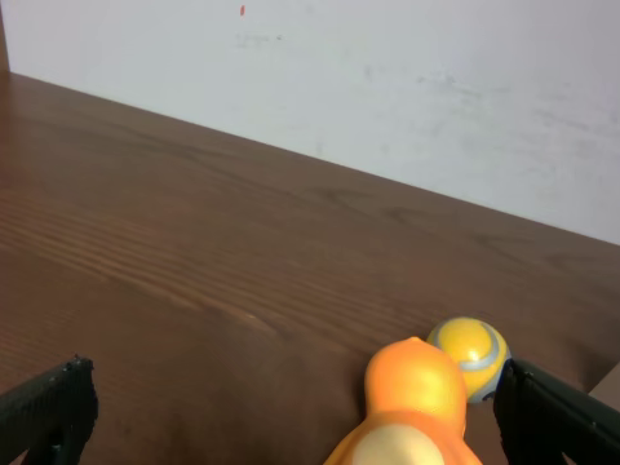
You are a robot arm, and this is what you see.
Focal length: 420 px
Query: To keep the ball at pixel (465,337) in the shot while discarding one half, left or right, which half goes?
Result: Left
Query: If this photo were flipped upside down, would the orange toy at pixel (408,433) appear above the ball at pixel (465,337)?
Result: Yes
